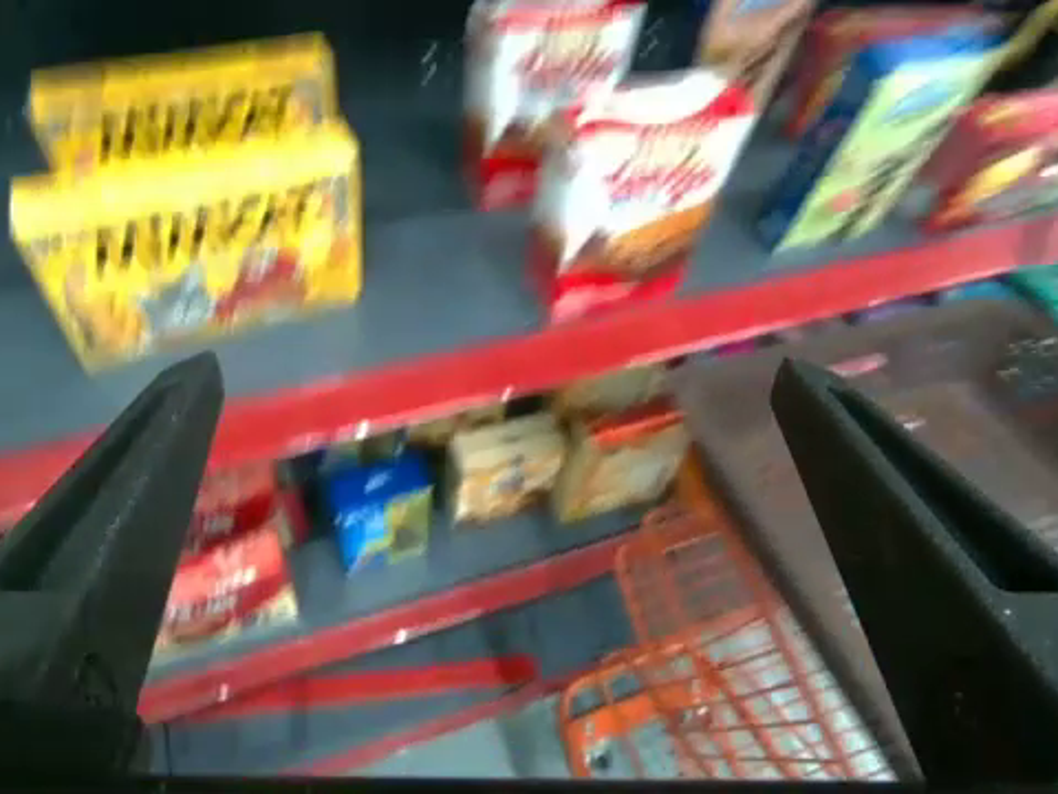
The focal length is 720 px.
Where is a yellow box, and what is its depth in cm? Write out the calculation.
Position in the image: (181, 245)
Endpoints: (36, 276), (357, 219)
Size in the image = sqrt((357 - 36)^2 + (276 - 219)^2) = 326 px
True size: about 17.5 cm
Depth = focal length * true size / size in the image = 720 * 17.5 / 326 = 38.7 cm
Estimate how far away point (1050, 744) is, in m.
0.067
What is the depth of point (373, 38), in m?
0.605
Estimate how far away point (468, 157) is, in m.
0.545
